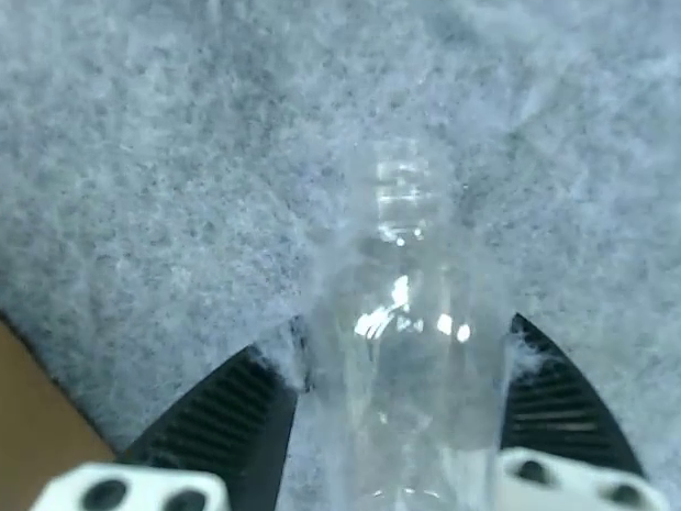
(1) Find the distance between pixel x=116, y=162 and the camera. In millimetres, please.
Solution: It's 106 millimetres away.
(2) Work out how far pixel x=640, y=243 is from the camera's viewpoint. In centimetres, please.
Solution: Close to 11.5 centimetres.
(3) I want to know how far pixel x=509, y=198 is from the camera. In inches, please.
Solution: It's roughly 4.3 inches from the lens.
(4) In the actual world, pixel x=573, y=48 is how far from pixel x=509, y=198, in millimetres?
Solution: Roughly 31 millimetres in a straight line.
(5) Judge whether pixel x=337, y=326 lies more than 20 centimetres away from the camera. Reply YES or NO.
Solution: NO.
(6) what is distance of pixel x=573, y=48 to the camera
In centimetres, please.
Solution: About 9.6 centimetres from the camera.
